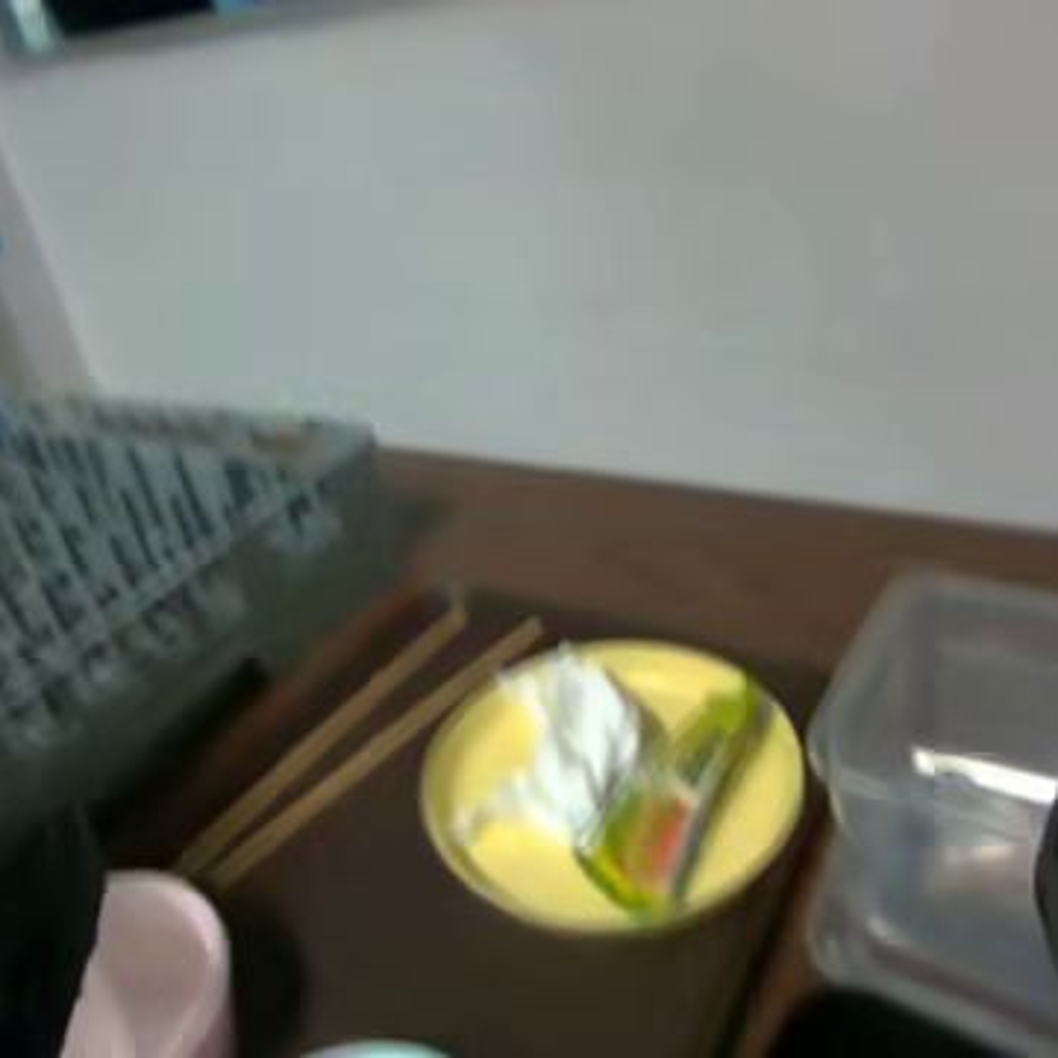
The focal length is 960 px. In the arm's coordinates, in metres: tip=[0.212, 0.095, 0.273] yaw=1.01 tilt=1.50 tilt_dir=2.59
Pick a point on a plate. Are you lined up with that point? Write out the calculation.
Plate: at (515, 865)
Going straight down, the gripper lands: below the image
Error right in the image ≈ -0.065 m
Error up in the image ≈ 0.247 m
Image right, in the arm's axes = (cos(yaw), sin(yaw)) = (cos(1.01), sin(1.01)) = (0.532, 0.847)
Image up, in the arm's axes = (-sin(yaw), cos(yaw)) = (-0.847, 0.532)
Move = error right · image right + error up · image up = -0.065 · (0.532, 0.847) + 0.247 · (-0.847, 0.532) = (-0.244, 0.076) m
New position = tip + move = (0.212, 0.095) + (-0.244, 0.076) = (-0.032, 0.171) m
Length of the move = √((-0.244)² + 0.076²) = 0.256 m
Lined up (within 0.02 m)? 0.256 ≥ 0.02, so no
